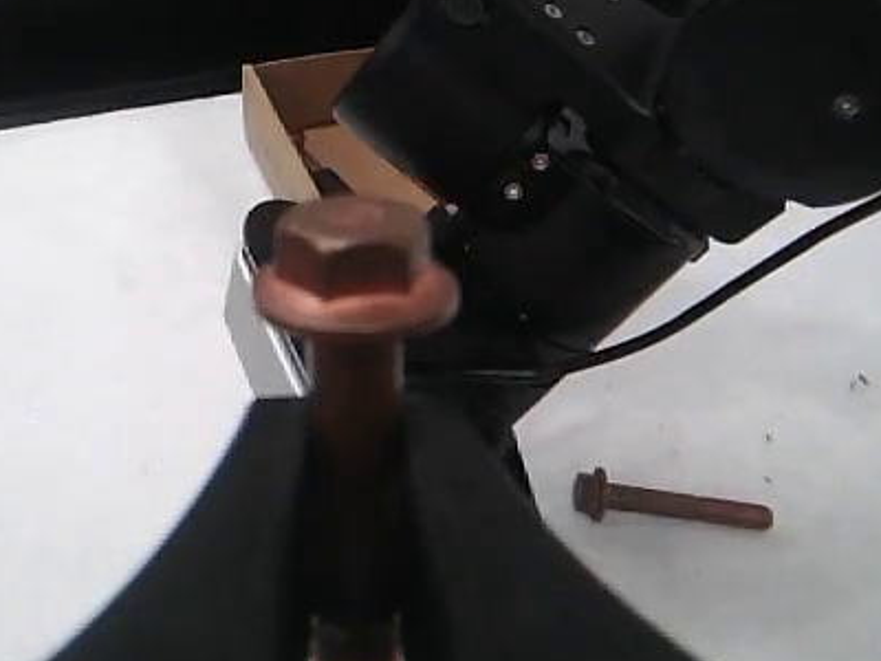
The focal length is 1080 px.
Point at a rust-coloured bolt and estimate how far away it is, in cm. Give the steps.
Pixel: (595, 494)
Opposite edges: (573, 491), (762, 504)
Span in the image = sqrt((762 - 573)^2 + (504 - 491)^2) = 189 px
Real span: about 7.0 cm
Depth = focal length * real span / span in the image = 1080 * 7.0 / 189 = 40.0 cm
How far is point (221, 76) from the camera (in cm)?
66.8
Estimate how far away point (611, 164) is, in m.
0.277
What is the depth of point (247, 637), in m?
0.073
